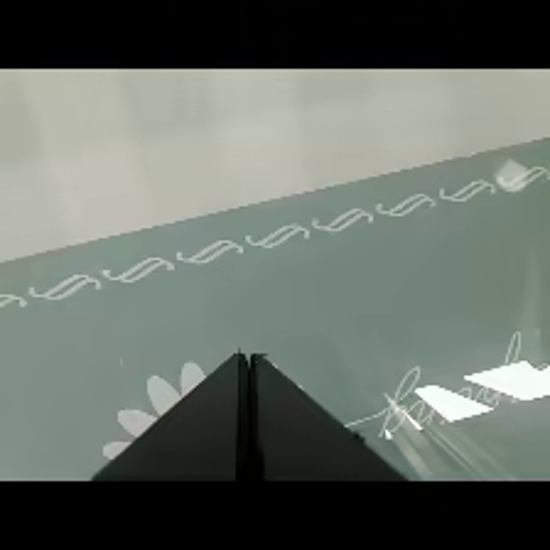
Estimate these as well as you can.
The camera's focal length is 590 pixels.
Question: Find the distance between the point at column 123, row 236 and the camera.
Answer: About 27.7 centimeters.

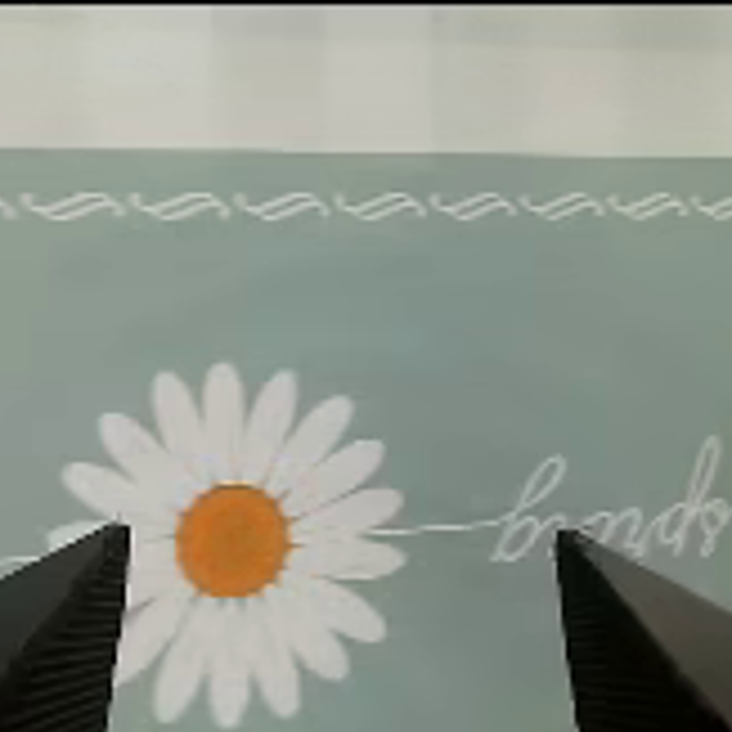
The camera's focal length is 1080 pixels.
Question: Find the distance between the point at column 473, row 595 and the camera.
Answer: About 37.9 centimeters.

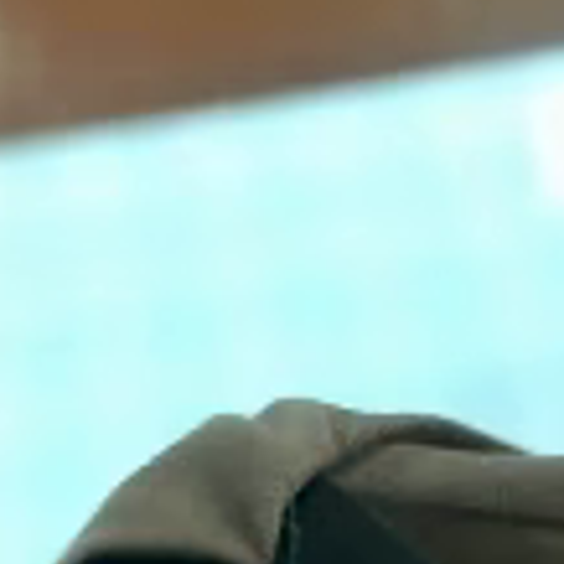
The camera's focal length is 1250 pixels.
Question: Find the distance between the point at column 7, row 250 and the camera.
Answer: About 73.1 centimeters.

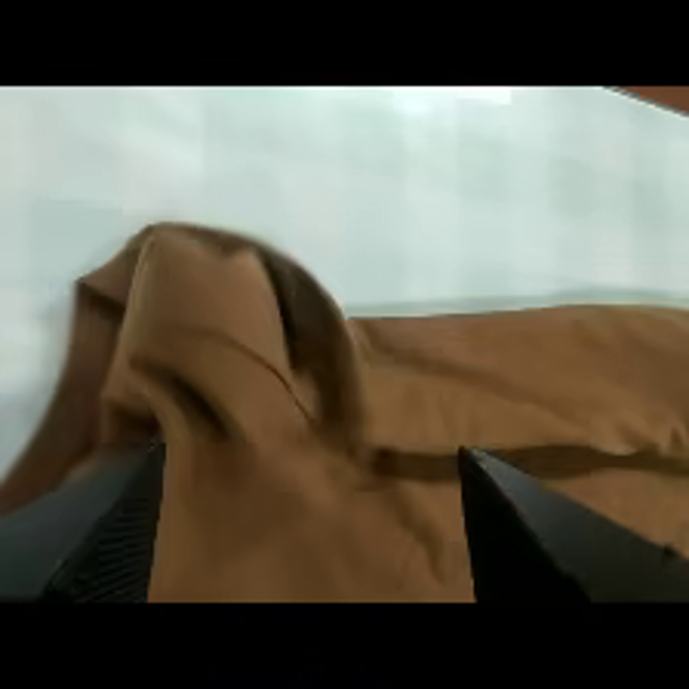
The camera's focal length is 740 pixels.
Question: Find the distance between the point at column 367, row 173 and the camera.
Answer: About 38.7 centimeters.

